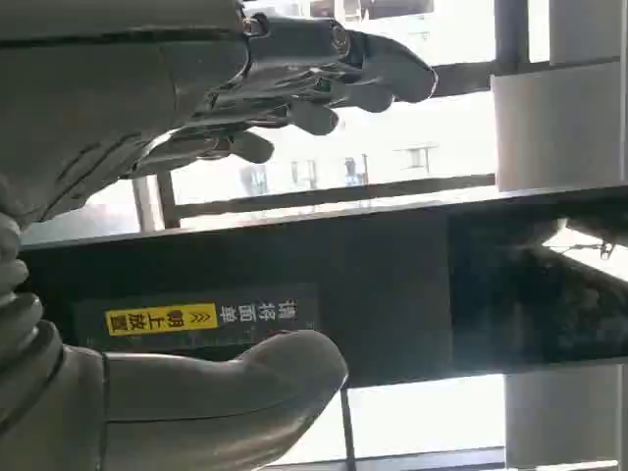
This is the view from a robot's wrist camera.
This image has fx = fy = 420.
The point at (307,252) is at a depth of 30.7 cm.
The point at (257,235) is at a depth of 30.6 cm.
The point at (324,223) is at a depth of 30.7 cm.
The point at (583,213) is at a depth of 31.1 cm.
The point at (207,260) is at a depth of 30.7 cm.
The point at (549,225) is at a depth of 31.1 cm.
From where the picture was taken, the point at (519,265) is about 31.2 cm away.
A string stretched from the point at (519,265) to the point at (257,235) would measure 19.5 cm.
